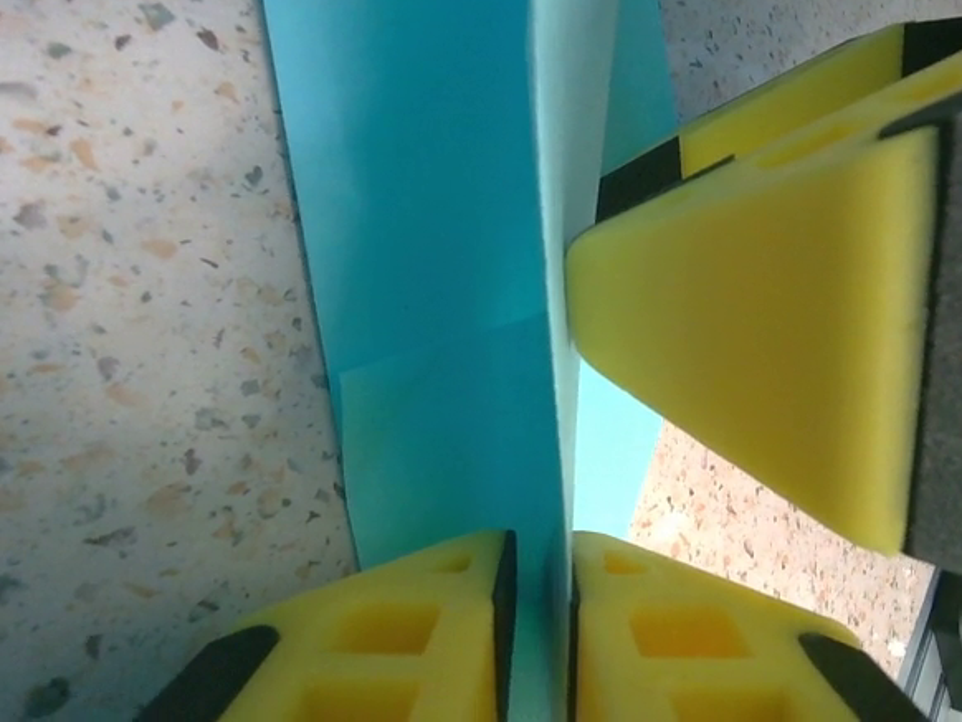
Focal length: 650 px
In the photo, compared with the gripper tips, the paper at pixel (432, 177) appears higher.
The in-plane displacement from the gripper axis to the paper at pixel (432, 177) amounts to 1.5 centimetres to the left and 5.1 centimetres up.
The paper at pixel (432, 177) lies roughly 5.6 centimetres from the fingertips.
